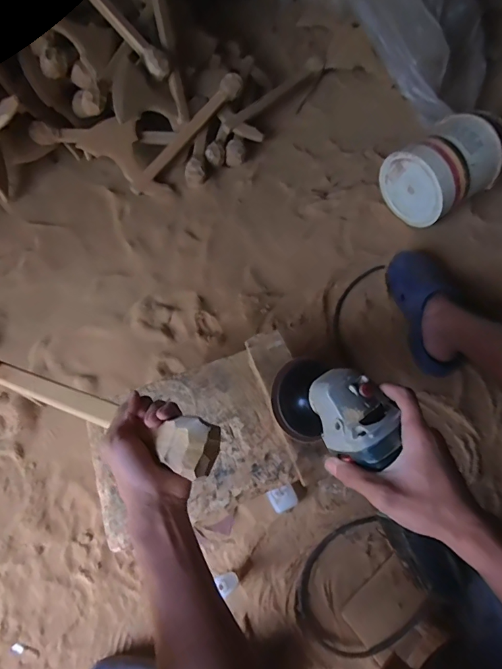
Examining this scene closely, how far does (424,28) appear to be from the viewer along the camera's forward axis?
95.1 cm

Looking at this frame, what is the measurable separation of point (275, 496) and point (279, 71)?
117.9 centimetres

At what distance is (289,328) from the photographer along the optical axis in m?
0.86

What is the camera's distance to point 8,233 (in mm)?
930

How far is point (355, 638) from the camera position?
626 millimetres

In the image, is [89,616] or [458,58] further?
[458,58]

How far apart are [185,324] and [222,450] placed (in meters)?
0.33

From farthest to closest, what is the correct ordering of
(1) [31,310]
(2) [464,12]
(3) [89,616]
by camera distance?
(2) [464,12], (1) [31,310], (3) [89,616]

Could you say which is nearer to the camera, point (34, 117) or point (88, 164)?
point (34, 117)

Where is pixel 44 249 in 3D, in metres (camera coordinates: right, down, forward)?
(-0.457, -0.188, 0.917)

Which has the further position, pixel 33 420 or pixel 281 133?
pixel 281 133

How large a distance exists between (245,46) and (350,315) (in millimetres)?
887

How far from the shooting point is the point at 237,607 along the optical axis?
646 mm

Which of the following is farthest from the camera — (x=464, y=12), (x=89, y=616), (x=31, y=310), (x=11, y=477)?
(x=464, y=12)

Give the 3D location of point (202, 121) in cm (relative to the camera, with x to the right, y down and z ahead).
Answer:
(-11.5, -50.9, 98.8)

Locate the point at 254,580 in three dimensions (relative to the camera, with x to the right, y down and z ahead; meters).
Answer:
(0.006, 0.390, 0.655)

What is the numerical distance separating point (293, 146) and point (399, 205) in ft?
1.04

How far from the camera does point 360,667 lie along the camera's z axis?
609 millimetres

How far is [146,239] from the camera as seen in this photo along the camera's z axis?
924 millimetres

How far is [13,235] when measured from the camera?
92.9 cm

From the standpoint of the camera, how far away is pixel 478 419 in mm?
787

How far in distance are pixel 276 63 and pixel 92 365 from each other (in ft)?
3.35

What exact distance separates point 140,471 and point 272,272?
601 millimetres
